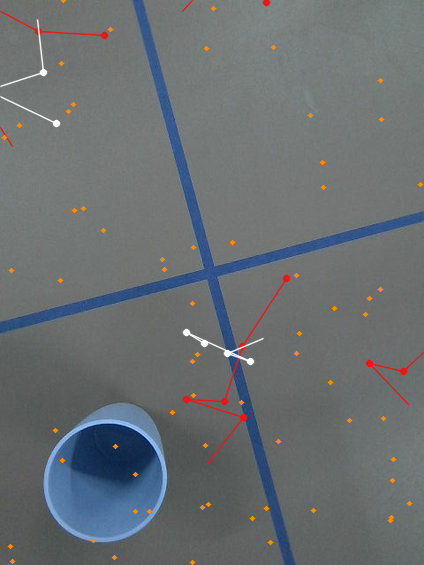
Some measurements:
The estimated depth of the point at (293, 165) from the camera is 40.9 centimetres.
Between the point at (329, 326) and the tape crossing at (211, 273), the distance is 12.6 centimetres.
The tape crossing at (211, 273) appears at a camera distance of 39.5 centimetres.
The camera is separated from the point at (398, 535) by 39.4 centimetres.
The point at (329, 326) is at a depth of 40.2 centimetres.
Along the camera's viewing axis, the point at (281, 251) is 40.2 centimetres out.
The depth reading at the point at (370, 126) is 41.9 centimetres.
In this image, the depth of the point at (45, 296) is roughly 37.9 centimetres.
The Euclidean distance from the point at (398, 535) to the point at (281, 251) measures 29.7 centimetres.
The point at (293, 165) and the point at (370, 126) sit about 9.2 centimetres from each other.
